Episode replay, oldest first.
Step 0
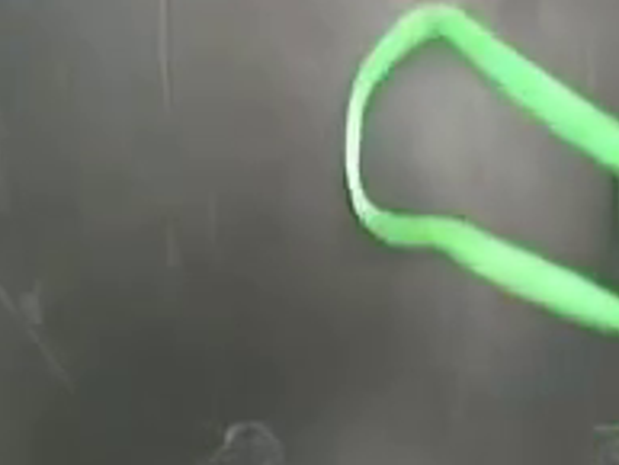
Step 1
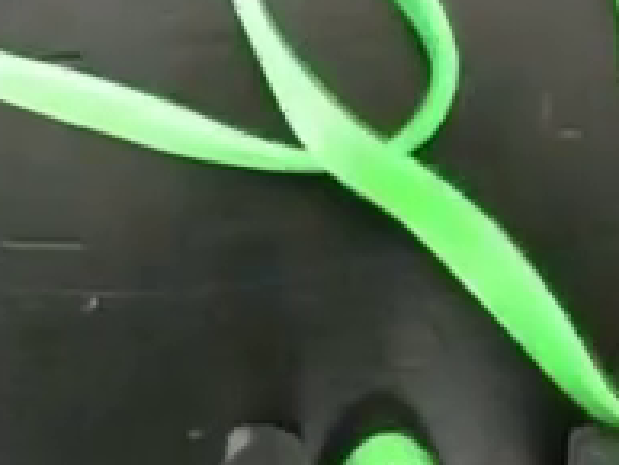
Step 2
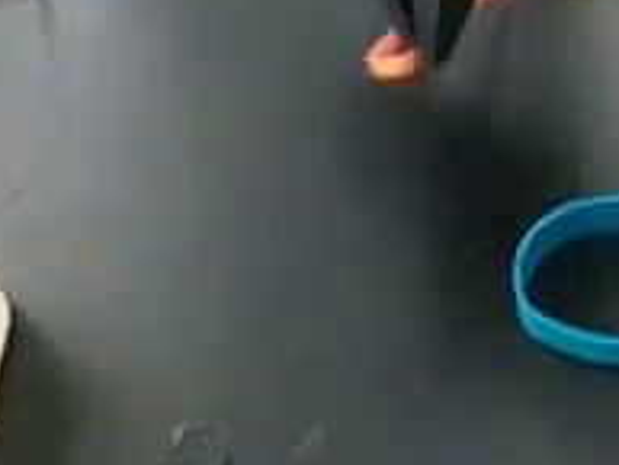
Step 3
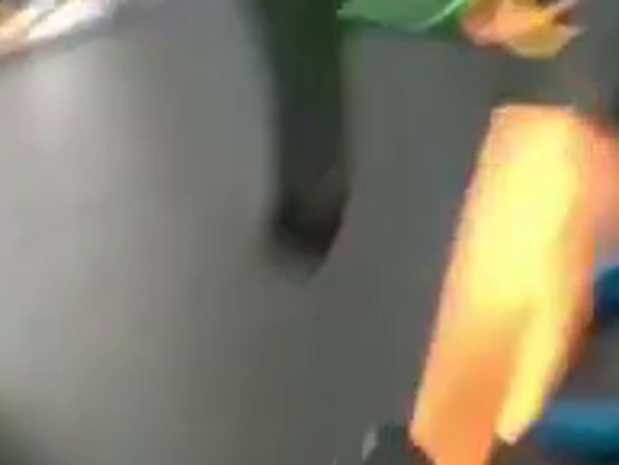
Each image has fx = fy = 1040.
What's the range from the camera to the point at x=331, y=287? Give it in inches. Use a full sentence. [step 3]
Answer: The photo places the point at x=331, y=287 at a depth of 13.4 inches.
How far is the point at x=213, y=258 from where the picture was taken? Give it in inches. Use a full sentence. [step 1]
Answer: Relative to the camera, the point at x=213, y=258 sits at a depth of 3.9 inches.
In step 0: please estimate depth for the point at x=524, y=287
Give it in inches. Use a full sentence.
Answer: The distance from the camera to the point at x=524, y=287 comes out to 6.8 inches.
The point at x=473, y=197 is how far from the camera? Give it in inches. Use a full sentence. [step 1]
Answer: The point at x=473, y=197 lies at roughly 3.9 inches from the camera.
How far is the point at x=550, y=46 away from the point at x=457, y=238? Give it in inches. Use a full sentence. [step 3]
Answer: Between the point at x=550, y=46 and the point at x=457, y=238, the distance is 3.6 inches.
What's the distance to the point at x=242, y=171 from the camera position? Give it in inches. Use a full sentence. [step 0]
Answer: The point at x=242, y=171 is at a depth of 6.8 inches.
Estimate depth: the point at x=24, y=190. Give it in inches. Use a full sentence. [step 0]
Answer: The camera is separated from the point at x=24, y=190 by 6.8 inches.
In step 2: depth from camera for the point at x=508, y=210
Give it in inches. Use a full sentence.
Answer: From the lens, the point at x=508, y=210 is about 13.4 inches away.
